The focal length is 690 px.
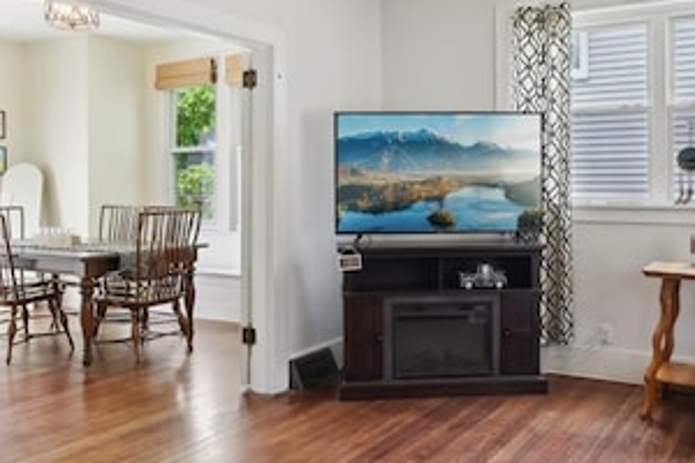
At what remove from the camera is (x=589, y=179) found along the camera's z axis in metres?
4.13

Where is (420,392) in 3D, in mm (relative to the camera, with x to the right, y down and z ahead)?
(421, 888, 3896)

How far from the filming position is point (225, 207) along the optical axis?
20.6 ft

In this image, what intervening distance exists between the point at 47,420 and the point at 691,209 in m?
3.62

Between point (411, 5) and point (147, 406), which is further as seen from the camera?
point (411, 5)

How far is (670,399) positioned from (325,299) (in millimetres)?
2112

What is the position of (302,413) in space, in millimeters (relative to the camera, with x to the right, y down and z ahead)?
(-219, 931, 3684)

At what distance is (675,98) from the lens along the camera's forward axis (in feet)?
12.6

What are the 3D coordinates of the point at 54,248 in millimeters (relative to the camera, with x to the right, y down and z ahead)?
(-2135, 108, 5277)

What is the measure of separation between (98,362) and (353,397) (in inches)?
78.2

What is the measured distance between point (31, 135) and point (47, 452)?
457 cm

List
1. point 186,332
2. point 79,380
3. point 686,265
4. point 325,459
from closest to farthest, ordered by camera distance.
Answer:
point 325,459
point 686,265
point 79,380
point 186,332

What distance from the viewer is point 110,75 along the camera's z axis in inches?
262

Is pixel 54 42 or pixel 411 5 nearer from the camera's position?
pixel 411 5

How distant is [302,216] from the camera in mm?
4219

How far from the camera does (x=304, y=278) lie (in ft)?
14.1

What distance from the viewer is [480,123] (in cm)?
395

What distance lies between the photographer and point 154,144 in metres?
6.85

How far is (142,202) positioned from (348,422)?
4.08 m

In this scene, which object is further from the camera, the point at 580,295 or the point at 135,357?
the point at 135,357

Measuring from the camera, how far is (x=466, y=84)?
4.45m

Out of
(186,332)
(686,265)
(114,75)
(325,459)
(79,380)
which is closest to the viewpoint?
(325,459)

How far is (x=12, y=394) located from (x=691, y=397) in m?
3.80
